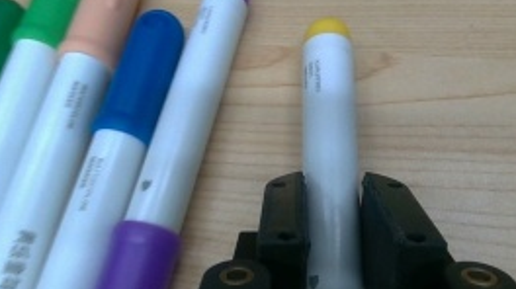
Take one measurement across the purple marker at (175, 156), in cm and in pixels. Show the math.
Actual span: about 1.4 cm
Edge pixels: (148, 148), (200, 164)
Span in pixels = sqrt((200 - 148)^2 + (164 - 148)^2) = 54 px
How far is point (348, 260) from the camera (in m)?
0.090
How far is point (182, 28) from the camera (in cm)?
13.6
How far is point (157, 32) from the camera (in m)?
0.130
